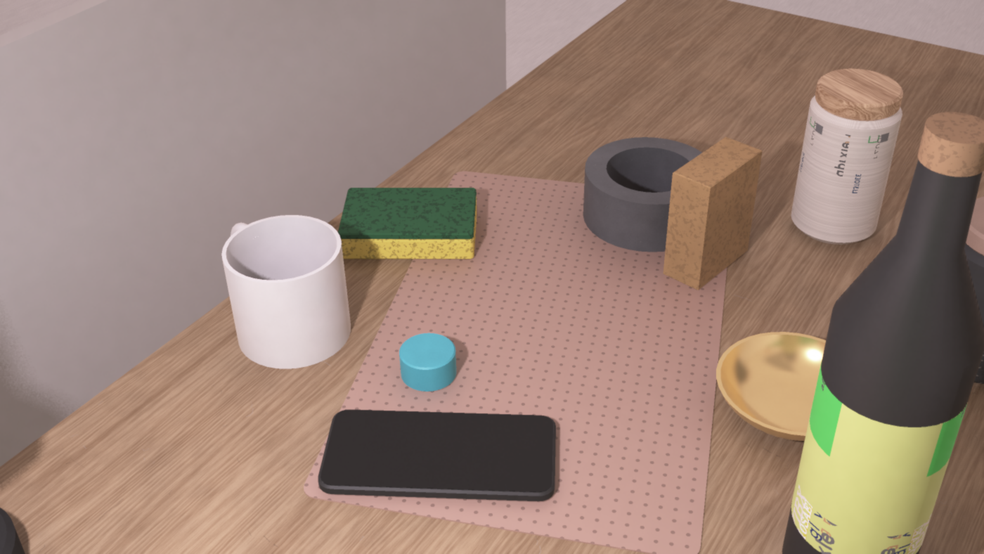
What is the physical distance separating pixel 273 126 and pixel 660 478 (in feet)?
2.239

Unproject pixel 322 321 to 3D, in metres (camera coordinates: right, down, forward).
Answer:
(-0.125, 0.033, 0.827)

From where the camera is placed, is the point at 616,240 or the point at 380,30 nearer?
the point at 616,240

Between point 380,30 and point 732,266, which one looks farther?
point 380,30

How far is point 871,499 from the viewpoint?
0.601 m

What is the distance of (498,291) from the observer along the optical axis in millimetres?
911

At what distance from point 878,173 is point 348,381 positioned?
18.13 inches

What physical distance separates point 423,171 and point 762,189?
0.317 meters

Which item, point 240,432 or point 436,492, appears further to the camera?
point 240,432

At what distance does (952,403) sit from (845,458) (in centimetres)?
6.4

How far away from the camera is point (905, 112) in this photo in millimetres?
1148

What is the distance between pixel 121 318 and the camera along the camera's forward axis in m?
1.134

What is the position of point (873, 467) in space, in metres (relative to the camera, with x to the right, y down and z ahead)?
(0.200, 0.100, 0.588)

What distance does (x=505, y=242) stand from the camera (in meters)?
0.967

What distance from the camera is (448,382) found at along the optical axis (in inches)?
32.16

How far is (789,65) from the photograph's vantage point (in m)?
1.239

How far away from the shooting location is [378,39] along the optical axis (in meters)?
1.358

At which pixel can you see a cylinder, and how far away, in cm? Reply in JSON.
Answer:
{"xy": [427, 362], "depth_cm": 80.6}
